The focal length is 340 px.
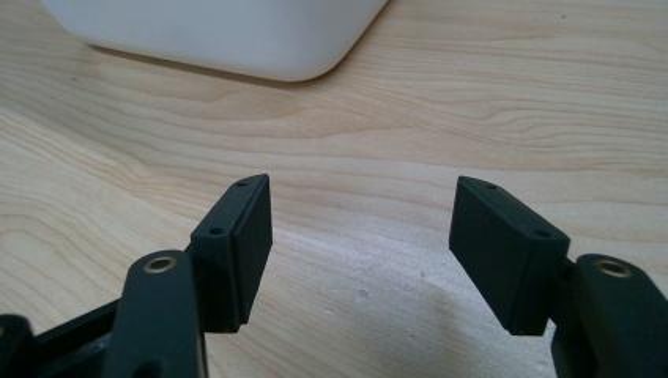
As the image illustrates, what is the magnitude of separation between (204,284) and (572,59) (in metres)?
0.210

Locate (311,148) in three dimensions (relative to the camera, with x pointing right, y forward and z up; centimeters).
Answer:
(-1.1, 17.1, 2.0)

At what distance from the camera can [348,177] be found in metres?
0.156

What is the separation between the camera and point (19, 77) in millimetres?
266

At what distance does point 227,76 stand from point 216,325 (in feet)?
0.604

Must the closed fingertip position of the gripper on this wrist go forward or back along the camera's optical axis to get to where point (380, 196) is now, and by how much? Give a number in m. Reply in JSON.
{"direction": "forward", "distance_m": 0.035}

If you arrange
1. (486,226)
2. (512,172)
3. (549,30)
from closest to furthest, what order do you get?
(486,226) → (512,172) → (549,30)

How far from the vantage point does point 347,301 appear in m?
0.122

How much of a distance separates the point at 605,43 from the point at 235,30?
0.651 feet

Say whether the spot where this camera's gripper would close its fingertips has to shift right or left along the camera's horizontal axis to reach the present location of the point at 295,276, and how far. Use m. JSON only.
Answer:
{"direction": "left", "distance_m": 0.023}

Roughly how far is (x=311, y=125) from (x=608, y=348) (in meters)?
0.151

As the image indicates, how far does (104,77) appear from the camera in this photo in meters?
0.246

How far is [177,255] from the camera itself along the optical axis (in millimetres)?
68

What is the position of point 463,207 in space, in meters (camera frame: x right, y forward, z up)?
(0.036, 0.095, -0.005)

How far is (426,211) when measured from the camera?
0.139 metres

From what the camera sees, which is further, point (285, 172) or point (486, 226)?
point (285, 172)

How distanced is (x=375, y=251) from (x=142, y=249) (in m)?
0.102

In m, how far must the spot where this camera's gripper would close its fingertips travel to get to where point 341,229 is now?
0.030

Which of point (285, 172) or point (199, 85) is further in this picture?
point (199, 85)

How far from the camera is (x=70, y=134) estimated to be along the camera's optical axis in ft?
0.691

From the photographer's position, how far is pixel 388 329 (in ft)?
0.376

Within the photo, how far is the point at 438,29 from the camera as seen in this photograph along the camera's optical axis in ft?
0.711

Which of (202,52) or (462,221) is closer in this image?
(462,221)

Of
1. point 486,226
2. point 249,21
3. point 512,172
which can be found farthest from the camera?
point 249,21

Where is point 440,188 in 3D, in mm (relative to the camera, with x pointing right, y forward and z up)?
(45, 145, 0)

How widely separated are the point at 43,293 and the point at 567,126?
0.241 metres

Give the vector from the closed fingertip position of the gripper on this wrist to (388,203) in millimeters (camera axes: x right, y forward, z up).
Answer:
(14, 32, 0)
